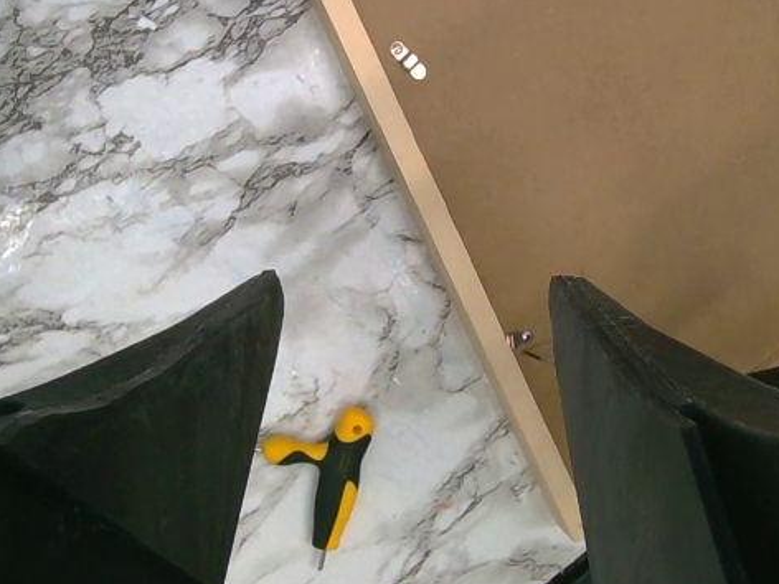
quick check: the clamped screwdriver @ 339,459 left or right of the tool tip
left

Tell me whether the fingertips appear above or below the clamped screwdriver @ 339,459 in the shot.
above

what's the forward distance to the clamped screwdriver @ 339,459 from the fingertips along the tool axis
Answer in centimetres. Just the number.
3.7

